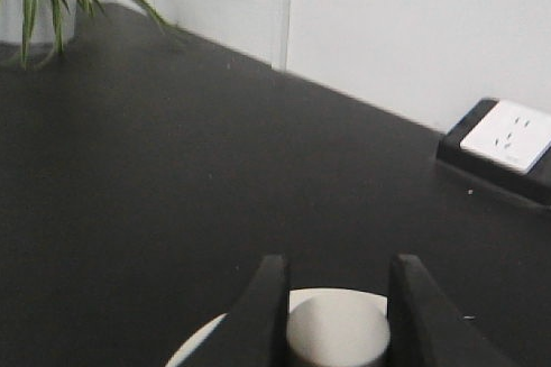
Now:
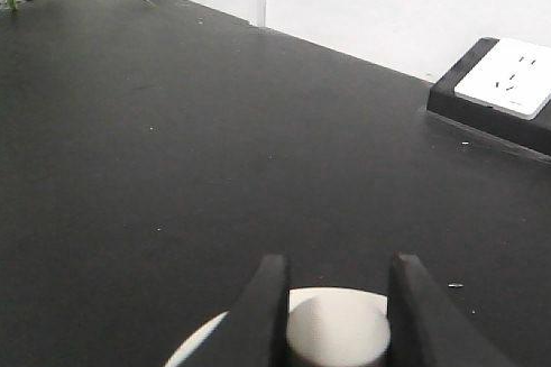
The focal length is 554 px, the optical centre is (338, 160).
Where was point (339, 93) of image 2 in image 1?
[360, 142]
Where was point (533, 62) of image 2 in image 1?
[527, 123]
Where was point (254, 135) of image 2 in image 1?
[294, 182]
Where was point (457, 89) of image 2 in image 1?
[462, 143]
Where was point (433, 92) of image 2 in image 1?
[442, 145]
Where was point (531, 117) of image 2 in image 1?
[525, 171]
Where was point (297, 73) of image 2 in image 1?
[322, 121]
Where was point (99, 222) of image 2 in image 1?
[188, 261]
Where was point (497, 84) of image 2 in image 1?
[497, 141]
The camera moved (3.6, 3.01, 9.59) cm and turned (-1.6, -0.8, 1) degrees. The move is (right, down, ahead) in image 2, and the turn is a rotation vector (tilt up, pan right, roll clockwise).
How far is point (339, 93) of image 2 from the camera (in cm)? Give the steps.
Same point in image 1: (360, 142)
Lens distortion: small
Corrected for the turn = (360, 142) rotated by (1.6, 0.8, -1) degrees = (367, 126)
Parallax in y = 126 − 93 = 33 px
Pixels from centre = 126 − 160 = -34 px
Depth = (focal length × move down − pixels from centre × move ahead) / parallax = (554 × 3.01 − (-34) × 9.59) / 33 = (1667.54 − (-326.06)) / 33 = 1993.6 / 33 = 60.4 cm
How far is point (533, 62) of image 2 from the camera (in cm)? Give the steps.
Same point in image 1: (527, 123)
Lens distortion: small
Corrected for the turn = (527, 123) rotated by (1.6, 0.8, -1) degrees = (535, 104)
Parallax in y = 104 − 62 = 42 px
Pixels from centre = 104 − 160 = -56 px
Depth = (focal length × move down − pixels from centre × move ahead) / parallax = (554 × 3.01 − (-56) × 9.59) / 42 = (1667.54 − (-537.04)) / 42 = 2204.58 / 42 = 52.5 cm
